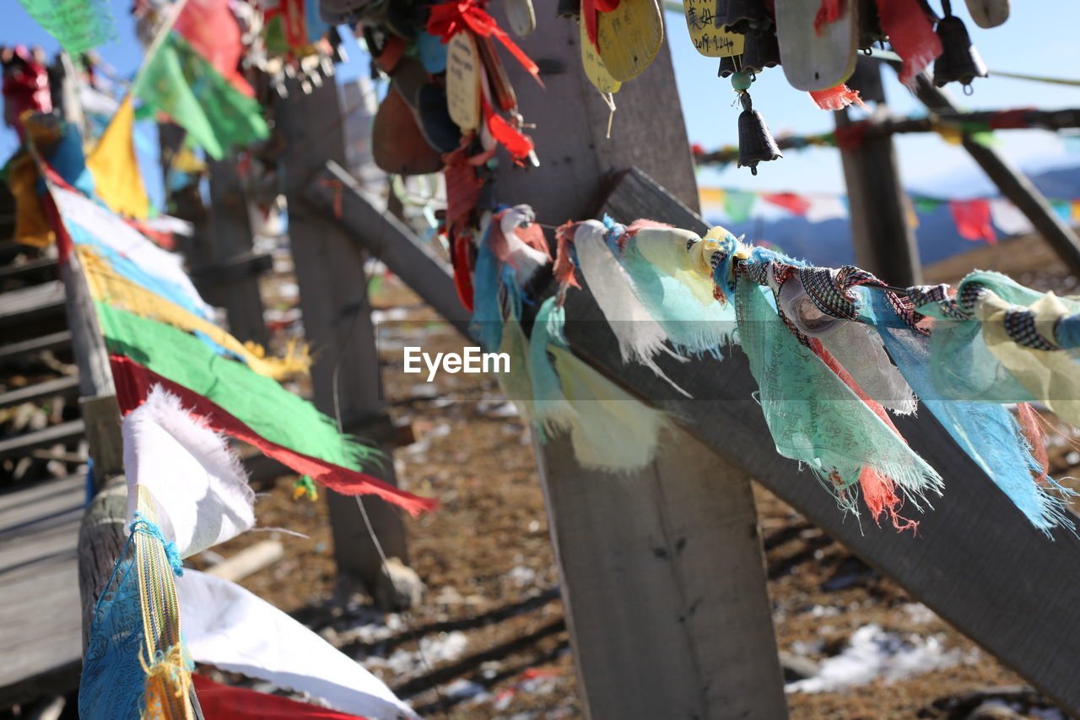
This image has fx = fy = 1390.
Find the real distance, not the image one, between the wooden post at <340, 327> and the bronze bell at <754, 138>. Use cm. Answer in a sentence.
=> Between the wooden post at <340, 327> and the bronze bell at <754, 138>, the distance is 187 cm.
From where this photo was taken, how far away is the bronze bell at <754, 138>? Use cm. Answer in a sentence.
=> The bronze bell at <754, 138> lies at roughly 98 cm from the camera.
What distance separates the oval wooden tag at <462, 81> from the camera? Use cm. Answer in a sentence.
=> The distance between the camera and the oval wooden tag at <462, 81> comes out to 125 cm.
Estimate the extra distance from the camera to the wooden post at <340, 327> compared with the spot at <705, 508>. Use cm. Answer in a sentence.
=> The front-to-back separation from the spot at <705, 508> back to the wooden post at <340, 327> is 146 cm.
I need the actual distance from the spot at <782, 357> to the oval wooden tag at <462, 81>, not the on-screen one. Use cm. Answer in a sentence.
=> The oval wooden tag at <462, 81> lies at a distance from the spot at <782, 357> of about 45 cm.
